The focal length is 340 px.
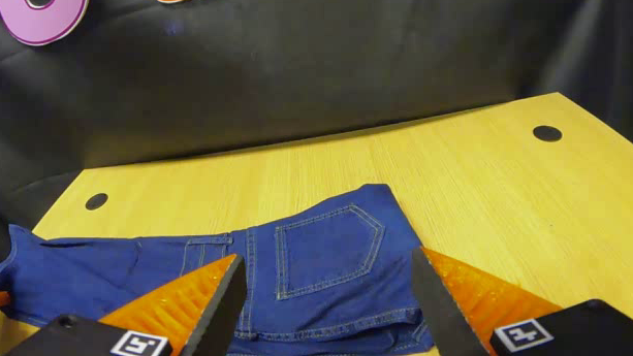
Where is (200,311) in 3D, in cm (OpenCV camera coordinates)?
(-4.3, 6.0, 11.2)

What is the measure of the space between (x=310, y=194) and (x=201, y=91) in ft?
0.881

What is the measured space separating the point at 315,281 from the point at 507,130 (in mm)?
450

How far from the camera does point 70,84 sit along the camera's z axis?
0.473 meters

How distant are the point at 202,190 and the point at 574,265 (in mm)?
566

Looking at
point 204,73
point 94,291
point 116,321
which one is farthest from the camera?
point 204,73

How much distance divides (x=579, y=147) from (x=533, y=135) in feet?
0.315

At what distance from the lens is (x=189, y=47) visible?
46.6cm

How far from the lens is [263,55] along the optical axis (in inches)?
19.18

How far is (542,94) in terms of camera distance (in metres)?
0.602

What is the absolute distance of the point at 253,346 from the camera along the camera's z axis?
297mm

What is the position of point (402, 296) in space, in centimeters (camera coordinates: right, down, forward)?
(7.9, 13.3, 29.2)

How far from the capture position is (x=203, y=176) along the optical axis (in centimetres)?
57.4

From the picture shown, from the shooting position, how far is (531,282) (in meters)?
0.301

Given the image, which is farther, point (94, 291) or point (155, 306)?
point (94, 291)

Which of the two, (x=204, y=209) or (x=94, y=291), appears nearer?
(x=94, y=291)

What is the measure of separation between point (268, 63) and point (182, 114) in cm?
19.2

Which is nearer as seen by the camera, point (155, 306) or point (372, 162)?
point (155, 306)

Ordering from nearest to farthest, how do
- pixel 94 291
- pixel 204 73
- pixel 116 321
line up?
pixel 116 321 → pixel 94 291 → pixel 204 73

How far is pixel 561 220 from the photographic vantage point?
1.152ft

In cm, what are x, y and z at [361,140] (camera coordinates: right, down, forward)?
(8.2, -7.5, 58.7)

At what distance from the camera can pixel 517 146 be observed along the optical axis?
0.486 m

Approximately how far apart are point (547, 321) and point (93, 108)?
699mm
